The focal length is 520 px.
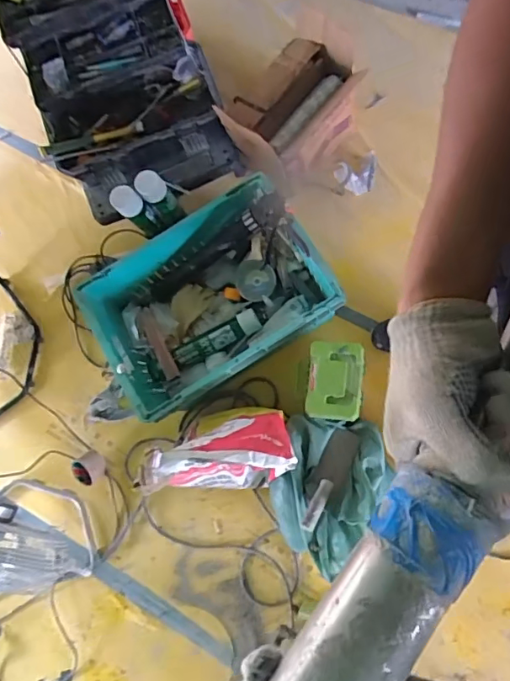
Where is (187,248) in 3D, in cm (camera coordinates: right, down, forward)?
(-16.9, -25.3, 146.7)

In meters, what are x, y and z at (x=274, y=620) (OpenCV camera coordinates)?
(0.066, 0.739, 1.359)

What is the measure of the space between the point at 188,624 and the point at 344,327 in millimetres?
899

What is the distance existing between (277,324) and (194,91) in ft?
2.265

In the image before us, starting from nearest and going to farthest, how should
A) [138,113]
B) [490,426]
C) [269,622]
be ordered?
[490,426] < [269,622] < [138,113]

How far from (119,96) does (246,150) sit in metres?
0.399

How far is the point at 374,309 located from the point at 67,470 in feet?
3.396

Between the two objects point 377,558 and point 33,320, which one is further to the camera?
point 33,320

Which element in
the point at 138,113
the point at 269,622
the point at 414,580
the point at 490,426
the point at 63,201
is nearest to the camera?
the point at 414,580

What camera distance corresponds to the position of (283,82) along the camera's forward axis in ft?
4.446

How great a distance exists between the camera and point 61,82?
1.456 m

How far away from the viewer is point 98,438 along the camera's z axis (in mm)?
1577

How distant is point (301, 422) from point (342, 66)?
37.76 inches

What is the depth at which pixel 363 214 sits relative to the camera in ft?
4.957

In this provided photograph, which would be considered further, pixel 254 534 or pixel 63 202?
pixel 63 202

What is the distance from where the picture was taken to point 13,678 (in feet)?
4.804

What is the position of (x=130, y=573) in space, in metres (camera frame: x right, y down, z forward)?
(-0.320, 0.632, 1.453)

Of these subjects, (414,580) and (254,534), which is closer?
(414,580)

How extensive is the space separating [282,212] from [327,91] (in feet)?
1.152

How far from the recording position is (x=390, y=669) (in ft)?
0.835

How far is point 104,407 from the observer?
155.6 centimetres

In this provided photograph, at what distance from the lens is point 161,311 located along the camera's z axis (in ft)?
4.919

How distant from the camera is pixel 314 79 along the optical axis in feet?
4.508
